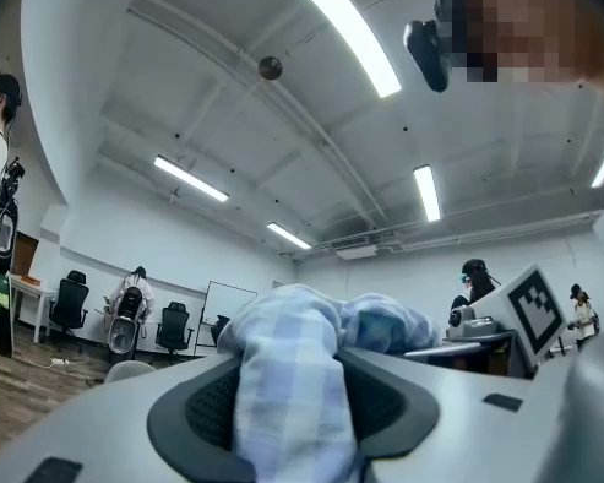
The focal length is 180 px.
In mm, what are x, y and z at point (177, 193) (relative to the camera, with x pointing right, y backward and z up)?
(-2143, -2820, 891)

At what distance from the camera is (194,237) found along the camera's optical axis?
349.6cm

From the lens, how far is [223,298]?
3.45 metres

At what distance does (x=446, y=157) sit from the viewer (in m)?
2.40

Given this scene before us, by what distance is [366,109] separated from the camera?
2076 mm

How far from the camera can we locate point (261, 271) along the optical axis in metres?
4.66

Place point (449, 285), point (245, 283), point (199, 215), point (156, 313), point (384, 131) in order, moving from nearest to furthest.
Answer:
point (384, 131)
point (156, 313)
point (449, 285)
point (199, 215)
point (245, 283)

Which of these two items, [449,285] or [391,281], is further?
[391,281]

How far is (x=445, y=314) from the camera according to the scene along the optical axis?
9.322 ft

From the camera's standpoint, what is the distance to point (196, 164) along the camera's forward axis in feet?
8.87

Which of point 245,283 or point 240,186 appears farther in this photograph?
point 245,283

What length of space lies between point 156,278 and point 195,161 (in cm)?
218.5

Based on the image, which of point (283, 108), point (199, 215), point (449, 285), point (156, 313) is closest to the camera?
point (283, 108)

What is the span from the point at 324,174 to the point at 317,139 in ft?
1.81

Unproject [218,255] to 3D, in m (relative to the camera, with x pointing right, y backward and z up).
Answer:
(-1.841, -3.856, -0.286)

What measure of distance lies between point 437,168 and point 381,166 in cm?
94.9

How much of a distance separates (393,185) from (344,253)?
5.796 feet

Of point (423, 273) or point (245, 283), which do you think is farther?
point (245, 283)

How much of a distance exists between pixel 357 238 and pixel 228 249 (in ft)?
9.51

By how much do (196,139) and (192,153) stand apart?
249mm

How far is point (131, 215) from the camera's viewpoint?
2602mm

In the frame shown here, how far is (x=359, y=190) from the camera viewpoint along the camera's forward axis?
324.9cm

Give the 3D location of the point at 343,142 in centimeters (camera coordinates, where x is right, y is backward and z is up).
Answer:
(60.3, -254.3, 143.5)
